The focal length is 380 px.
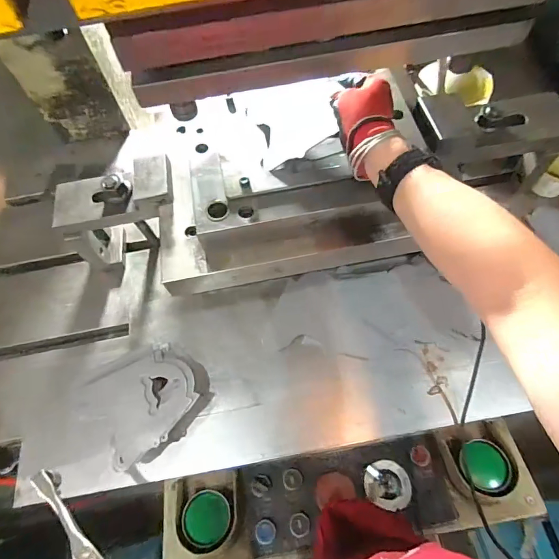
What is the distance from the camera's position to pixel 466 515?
1.737 ft

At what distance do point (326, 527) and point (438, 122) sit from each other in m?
0.552

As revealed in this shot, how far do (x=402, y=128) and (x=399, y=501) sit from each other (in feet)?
1.758

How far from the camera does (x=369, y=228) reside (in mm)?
502

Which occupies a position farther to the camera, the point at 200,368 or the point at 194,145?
the point at 200,368

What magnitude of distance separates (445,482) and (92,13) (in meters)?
0.656

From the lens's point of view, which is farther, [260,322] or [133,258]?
[133,258]

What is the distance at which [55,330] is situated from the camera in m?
0.640

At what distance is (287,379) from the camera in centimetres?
58.0

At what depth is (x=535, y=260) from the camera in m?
0.272

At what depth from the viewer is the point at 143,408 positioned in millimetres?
517

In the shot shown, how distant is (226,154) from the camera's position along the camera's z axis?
0.514m

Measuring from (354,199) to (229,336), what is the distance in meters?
0.291

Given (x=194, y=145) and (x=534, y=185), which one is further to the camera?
(x=534, y=185)

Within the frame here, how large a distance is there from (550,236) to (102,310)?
778 mm

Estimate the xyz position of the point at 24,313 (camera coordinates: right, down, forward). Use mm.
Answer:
(-444, 60, 661)

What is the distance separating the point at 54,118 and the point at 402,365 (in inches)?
31.04

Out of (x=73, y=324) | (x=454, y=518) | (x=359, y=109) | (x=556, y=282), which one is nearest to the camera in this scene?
(x=556, y=282)

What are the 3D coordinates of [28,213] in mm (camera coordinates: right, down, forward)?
(-606, -159, 916)

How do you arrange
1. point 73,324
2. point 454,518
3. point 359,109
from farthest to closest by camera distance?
point 73,324 → point 454,518 → point 359,109

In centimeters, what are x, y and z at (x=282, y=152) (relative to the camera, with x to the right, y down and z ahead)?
(0.4, -16.9, 50.7)

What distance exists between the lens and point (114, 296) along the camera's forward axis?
2.140 ft

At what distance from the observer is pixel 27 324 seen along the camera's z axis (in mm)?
652
